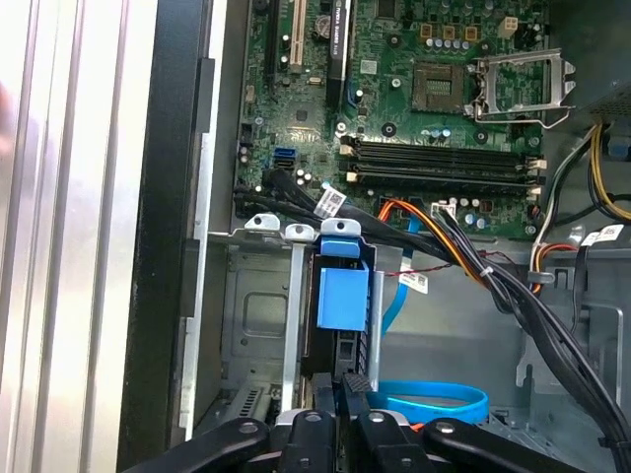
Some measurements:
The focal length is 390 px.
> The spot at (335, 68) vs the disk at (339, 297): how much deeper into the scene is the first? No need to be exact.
8 centimeters
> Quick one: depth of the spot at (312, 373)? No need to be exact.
17 centimeters
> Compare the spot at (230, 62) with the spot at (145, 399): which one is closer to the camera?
the spot at (145, 399)
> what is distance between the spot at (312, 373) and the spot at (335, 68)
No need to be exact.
19 centimeters
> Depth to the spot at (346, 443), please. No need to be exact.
12 centimeters
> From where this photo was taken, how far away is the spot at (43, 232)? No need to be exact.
33 centimeters
